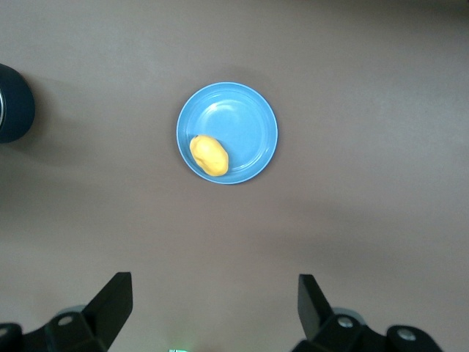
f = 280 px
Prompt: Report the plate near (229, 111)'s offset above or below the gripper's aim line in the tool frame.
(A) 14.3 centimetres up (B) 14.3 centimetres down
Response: A

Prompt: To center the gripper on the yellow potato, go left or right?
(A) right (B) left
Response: B

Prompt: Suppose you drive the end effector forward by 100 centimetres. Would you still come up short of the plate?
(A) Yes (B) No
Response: B

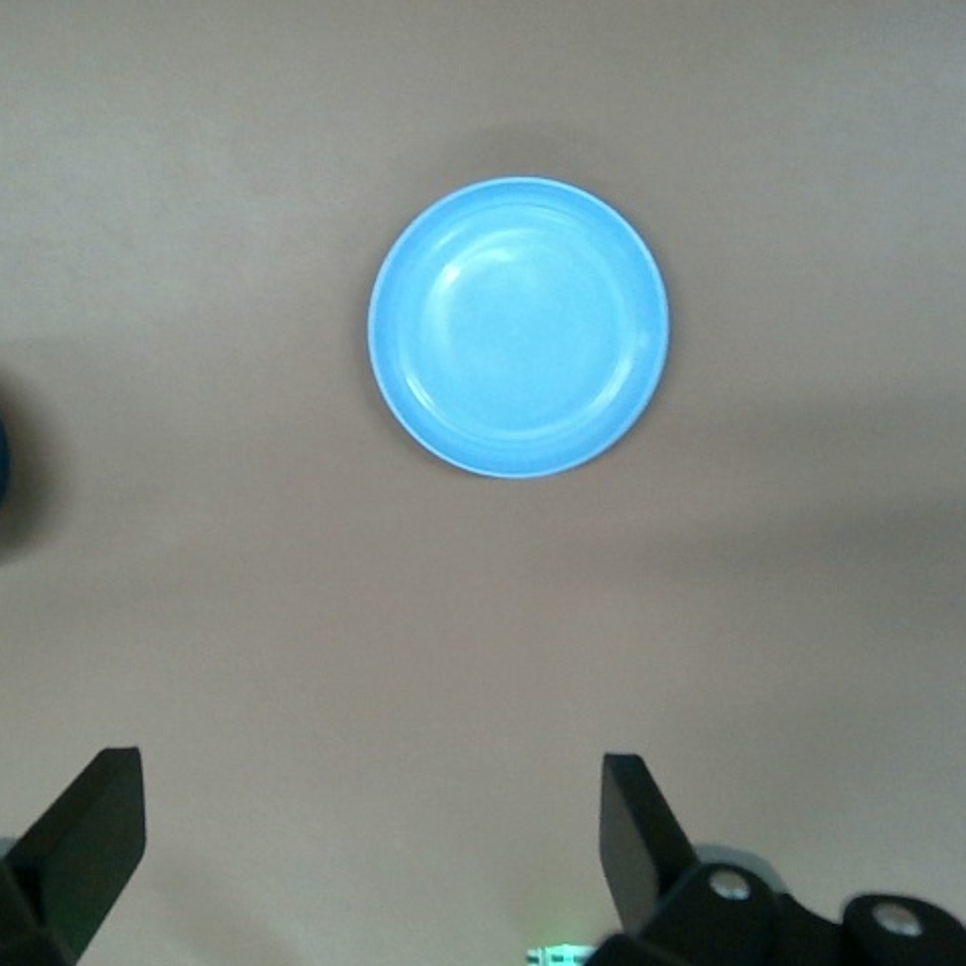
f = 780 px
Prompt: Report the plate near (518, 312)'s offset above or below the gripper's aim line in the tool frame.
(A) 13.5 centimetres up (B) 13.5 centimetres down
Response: A

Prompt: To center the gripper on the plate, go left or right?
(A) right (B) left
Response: A

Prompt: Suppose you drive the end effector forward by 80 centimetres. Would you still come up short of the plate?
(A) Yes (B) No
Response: B

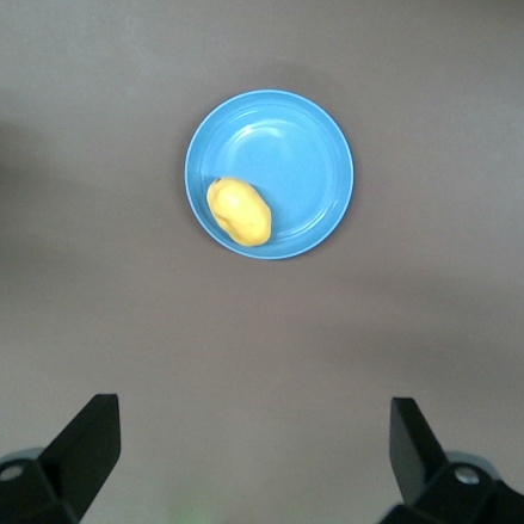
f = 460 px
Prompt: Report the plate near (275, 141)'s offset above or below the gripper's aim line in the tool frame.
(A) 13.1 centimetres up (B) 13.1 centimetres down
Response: A

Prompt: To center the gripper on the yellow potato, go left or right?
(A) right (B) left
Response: B

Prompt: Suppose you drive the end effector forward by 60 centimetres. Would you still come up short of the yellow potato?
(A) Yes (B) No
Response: B

